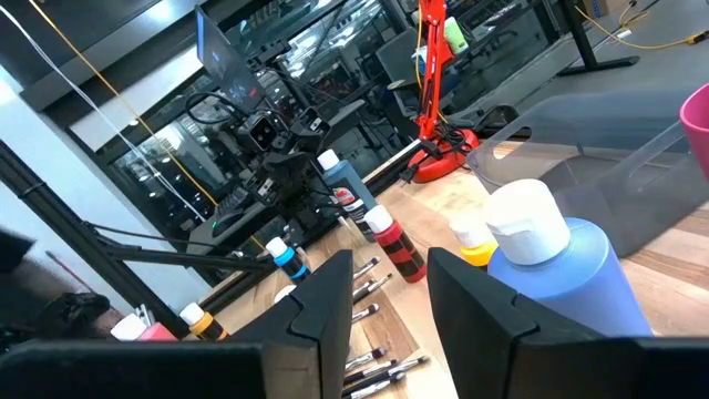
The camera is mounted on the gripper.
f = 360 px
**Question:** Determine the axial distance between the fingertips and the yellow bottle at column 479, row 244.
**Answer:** about 15.6 cm

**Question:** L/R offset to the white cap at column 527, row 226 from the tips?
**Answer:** right by 5.6 cm

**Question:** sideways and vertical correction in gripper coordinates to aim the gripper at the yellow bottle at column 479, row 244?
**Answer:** right by 8.1 cm, down by 7.6 cm

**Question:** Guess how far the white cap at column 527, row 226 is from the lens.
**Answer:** about 14.5 cm

